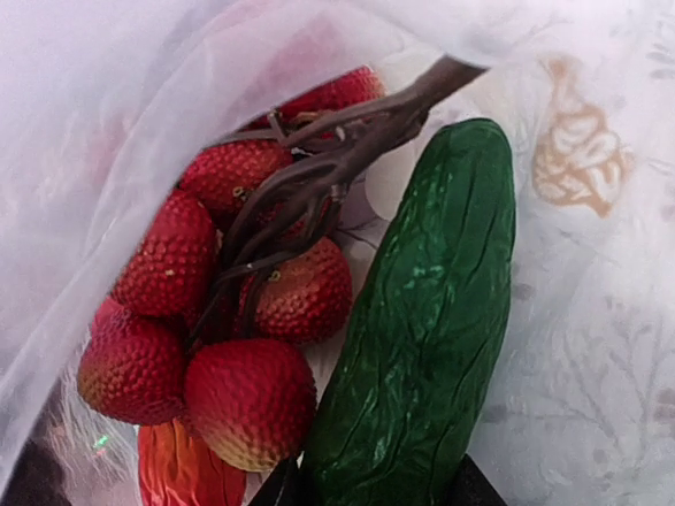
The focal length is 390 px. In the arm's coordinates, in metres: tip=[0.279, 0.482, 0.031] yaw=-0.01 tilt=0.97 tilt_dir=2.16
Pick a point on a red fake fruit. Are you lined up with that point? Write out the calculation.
Red fake fruit: at (248, 388)
Going straight down, the gripper lands at: (375, 474)
Error right in the image ≈ -0.018 m
Error up in the image ≈ 0.023 m
Image right, in the arm's axes = (cos(yaw), sin(yaw)) = (cos(-0.01), sin(-0.01)) = (1.000, -0.010)
Image up, in the arm's axes = (-sin(yaw), cos(yaw)) = (0.010, 1.000)
Move = error right × image right + error up × image up = -0.018 × (1.000, -0.010) + 0.023 × (0.010, 1.000) = (-0.018, 0.023) m
New position = tip + move = (0.279, 0.482) + (-0.018, 0.023) = (0.261, 0.505) m
Distance to move = √((-0.018)² + 0.023²) = 0.029 m
Lined up (within 0.02 m)? 0.029 ≥ 0.02, so no
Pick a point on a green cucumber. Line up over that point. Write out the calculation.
Green cucumber: at (403, 401)
Going straight down, the gripper lands at: (375, 474)
Error right in the image ≈ 0.021 m
Error up in the image ≈ 0.020 m
Image right, in the arm's axes = (cos(yaw), sin(yaw)) = (cos(-0.01), sin(-0.01)) = (1.000, -0.010)
Image up, in the arm's axes = (-sin(yaw), cos(yaw)) = (0.010, 1.000)
Move = error right × image right + error up × image up = 0.021 × (1.000, -0.010) + 0.020 × (0.010, 1.000) = (0.021, 0.020) m
New position = tip + move = (0.279, 0.482) + (0.021, 0.020) = (0.300, 0.502) m
Distance to move = √(0.021² + 0.020²) = 0.029 m
Lined up to begin with (within 0.02 m)? 0.029 ≥ 0.02, so no
